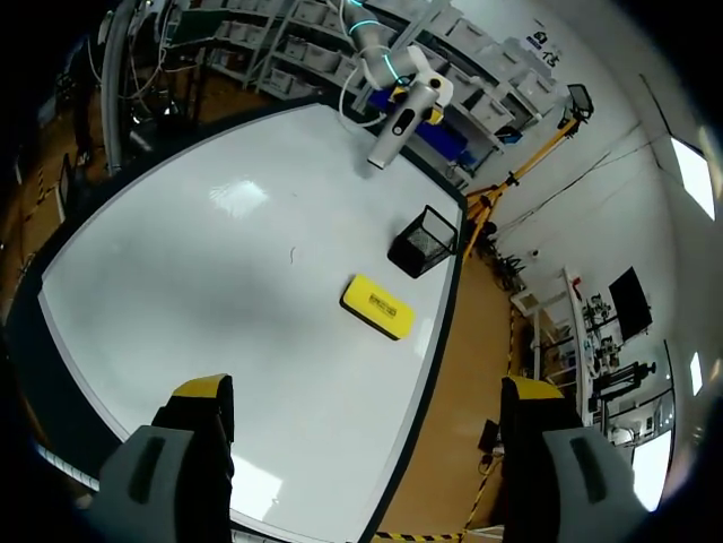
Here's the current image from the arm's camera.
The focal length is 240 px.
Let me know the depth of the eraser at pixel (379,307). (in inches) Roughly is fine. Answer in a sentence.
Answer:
Looking through the camera, the eraser at pixel (379,307) is about 13 in away.
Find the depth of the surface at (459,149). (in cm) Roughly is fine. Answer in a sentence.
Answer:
The surface at (459,149) appears at a camera distance of 158 cm.
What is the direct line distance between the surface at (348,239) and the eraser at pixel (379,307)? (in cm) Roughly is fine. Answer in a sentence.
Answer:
The distance from the surface at (348,239) to the eraser at pixel (379,307) is 13 cm.
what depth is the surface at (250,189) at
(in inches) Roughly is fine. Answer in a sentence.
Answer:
The z-distance from the camera to the surface at (250,189) is 14 in.
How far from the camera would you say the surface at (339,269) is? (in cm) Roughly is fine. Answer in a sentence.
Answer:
From the viewpoint of this photo, the surface at (339,269) is 36 cm away.
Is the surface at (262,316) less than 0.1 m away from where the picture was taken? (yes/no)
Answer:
No
